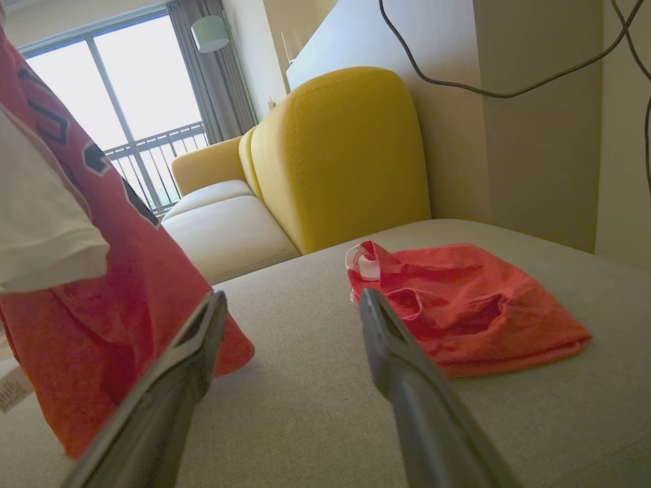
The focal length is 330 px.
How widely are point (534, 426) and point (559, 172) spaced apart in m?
0.554

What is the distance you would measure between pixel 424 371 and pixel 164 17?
405.4cm

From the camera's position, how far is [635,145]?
0.595 meters

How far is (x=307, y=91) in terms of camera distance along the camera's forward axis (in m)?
0.694

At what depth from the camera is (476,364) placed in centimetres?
28.0

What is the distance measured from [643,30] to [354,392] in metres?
0.679

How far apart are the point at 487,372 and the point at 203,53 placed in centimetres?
371.2

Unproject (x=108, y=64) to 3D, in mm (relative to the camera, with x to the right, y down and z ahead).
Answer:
(-2128, -1772, 3060)

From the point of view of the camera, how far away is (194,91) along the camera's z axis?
10.619ft

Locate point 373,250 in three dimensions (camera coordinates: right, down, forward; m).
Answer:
(0.052, 0.007, 0.382)

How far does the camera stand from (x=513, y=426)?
0.243 meters

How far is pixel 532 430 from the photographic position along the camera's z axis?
24.0 cm

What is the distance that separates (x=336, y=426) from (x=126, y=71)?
154.96 inches

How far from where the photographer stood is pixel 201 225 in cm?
118.9

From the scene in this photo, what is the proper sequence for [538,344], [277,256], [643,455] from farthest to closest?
[277,256] > [538,344] > [643,455]

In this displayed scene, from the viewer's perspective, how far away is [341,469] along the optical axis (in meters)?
0.237

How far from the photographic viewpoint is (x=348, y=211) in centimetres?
75.2

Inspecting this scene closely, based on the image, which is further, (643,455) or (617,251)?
(617,251)

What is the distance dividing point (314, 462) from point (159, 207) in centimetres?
382.7

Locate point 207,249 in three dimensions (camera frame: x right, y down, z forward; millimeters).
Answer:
(-324, 14, 901)

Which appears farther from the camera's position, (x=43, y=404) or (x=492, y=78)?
(x=492, y=78)

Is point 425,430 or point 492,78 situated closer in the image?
point 425,430

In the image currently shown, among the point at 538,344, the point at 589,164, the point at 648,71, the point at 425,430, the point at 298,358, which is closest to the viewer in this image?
the point at 425,430
